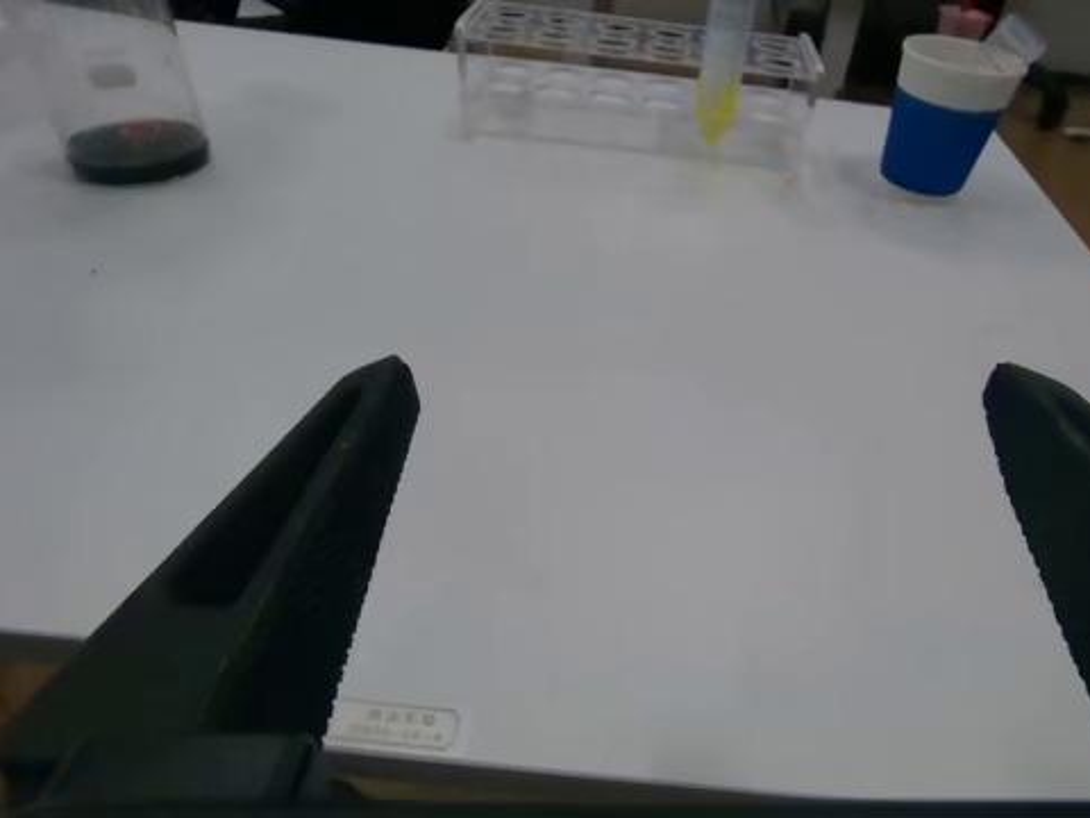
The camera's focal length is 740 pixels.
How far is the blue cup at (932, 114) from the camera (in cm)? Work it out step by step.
Physical span ≈ 6.4 cm
Edges: (894, 107), (994, 127)
Span in pixels = √((994 - 894)² + (127 - 107)²) = 102 px
Depth = focal length × physical span / span in pixels = 740 × 6.4 / 102 = 46.4 cm
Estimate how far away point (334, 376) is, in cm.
32.4
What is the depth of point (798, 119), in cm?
51.4
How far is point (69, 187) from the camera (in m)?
0.417
